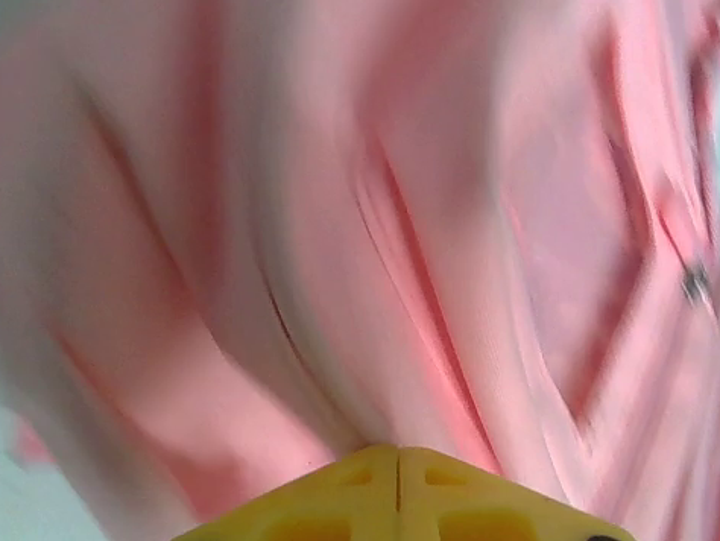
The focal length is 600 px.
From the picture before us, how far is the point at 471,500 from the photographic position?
7.3 centimetres

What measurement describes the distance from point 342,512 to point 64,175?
0.350 ft

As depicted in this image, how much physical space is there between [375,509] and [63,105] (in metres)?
0.117

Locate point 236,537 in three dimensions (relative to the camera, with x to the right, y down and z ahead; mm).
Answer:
(-13, 29, 67)

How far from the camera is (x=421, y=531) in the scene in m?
0.067

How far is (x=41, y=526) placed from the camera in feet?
0.594

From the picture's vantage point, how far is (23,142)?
14.0 centimetres

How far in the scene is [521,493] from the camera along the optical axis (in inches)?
2.92

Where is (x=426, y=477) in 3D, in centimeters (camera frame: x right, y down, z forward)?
(0.9, 2.8, 8.1)

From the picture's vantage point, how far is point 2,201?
0.142 m

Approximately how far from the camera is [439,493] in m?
0.075

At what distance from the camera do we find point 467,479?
0.079 metres

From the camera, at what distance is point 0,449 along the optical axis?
0.169 meters

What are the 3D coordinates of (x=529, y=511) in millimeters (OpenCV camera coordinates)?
(20, 28, 70)
